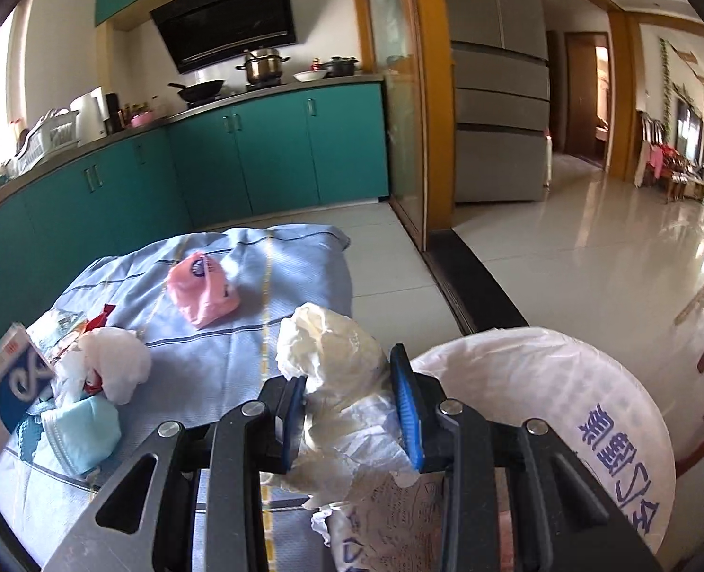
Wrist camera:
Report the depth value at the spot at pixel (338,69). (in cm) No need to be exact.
136 cm
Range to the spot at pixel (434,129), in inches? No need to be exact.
42 in
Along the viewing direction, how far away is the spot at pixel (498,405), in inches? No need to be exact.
10 in
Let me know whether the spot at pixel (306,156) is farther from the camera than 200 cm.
no
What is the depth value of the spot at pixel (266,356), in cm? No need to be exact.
23 cm
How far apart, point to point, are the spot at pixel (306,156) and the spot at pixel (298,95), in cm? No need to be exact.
36 cm
